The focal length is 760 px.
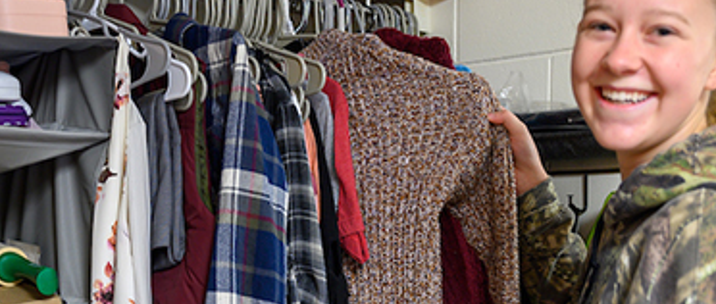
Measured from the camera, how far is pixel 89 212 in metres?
1.25

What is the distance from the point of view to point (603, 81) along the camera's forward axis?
0.91 metres

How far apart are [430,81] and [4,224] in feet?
2.78

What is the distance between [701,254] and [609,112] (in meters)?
0.23

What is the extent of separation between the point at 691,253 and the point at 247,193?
2.42 ft

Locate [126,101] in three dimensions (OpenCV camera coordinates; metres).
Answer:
(-0.36, -0.08, 1.19)

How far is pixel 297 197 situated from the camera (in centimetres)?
140

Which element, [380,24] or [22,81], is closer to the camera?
[22,81]

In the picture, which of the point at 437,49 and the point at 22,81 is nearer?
the point at 22,81

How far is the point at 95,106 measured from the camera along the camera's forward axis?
123 cm

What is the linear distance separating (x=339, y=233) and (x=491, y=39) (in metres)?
0.92

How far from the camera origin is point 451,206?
61.4 inches

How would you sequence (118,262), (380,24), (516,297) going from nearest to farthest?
(118,262)
(516,297)
(380,24)

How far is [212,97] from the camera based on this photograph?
1358 mm

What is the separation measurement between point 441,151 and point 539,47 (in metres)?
0.67

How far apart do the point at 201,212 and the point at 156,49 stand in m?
0.28

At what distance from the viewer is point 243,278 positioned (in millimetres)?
1256

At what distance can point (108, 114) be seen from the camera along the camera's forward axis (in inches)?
47.9

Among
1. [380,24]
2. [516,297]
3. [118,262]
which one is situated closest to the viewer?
[118,262]

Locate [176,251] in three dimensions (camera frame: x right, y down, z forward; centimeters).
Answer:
(-30, 16, 126)

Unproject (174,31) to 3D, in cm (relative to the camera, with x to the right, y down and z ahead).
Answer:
(-35, -23, 146)

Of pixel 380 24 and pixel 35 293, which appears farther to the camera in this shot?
pixel 380 24

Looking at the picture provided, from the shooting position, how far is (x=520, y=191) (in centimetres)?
152
